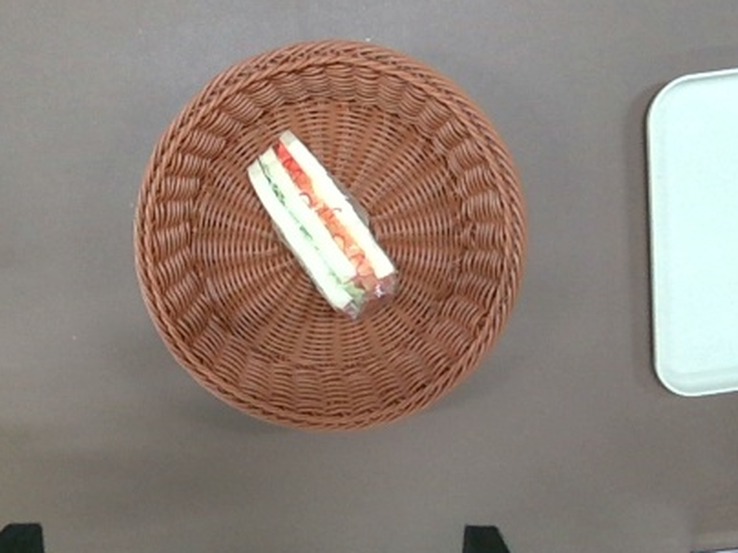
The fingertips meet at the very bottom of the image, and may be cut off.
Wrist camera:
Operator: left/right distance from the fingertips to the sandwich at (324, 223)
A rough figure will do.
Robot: Right by 0.02 m.
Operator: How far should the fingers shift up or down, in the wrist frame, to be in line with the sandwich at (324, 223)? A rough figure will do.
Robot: Up by 0.06 m.
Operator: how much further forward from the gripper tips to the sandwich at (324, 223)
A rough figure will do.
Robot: 0.34 m.
